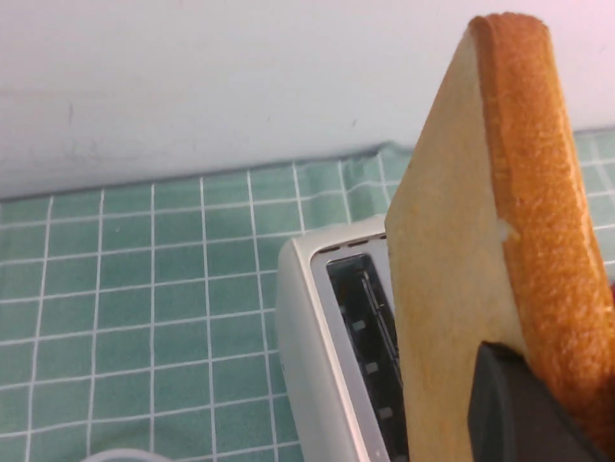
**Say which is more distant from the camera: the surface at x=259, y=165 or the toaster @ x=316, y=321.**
the surface at x=259, y=165

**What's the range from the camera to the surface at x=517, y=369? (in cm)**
about 9.9 cm

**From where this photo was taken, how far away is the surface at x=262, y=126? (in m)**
about 0.545 m

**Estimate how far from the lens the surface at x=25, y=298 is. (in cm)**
about 49.7 cm

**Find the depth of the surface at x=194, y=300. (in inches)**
about 19.7 in

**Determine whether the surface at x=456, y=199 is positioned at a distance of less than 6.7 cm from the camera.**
no

